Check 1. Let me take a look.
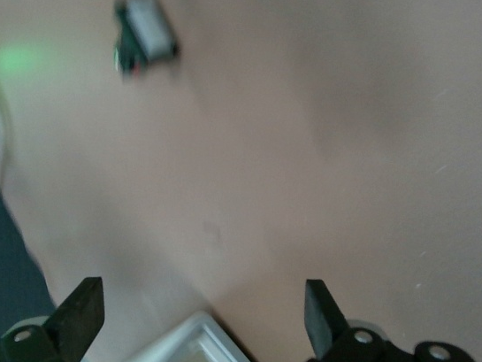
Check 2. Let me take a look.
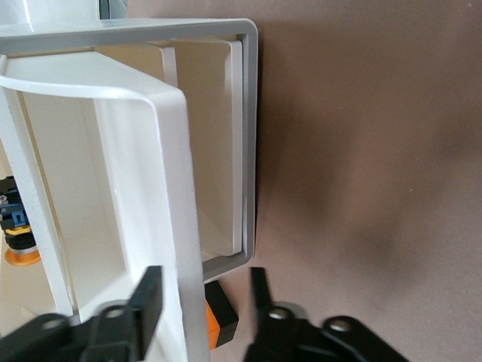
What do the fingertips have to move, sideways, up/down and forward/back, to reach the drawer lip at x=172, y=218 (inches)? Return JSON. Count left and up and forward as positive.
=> {"left_in": 0.5, "up_in": 1.7, "forward_in": -0.8}
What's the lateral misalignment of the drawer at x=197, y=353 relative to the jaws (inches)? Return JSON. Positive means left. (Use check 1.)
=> {"left_in": 0.7}
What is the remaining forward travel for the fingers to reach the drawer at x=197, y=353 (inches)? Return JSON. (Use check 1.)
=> {"result_in": 6.9}
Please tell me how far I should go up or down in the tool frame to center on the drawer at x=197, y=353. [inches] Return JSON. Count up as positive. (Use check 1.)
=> {"up_in": -5.7}
